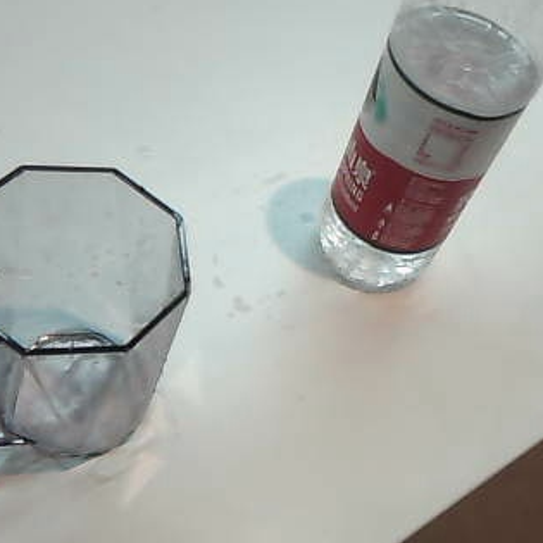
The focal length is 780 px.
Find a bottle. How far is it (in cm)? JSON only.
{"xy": [481, 21], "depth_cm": 28.3}
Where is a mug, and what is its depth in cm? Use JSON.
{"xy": [57, 274], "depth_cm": 33.2}
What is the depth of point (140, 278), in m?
0.325
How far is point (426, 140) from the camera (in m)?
0.317
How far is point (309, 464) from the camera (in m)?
0.350
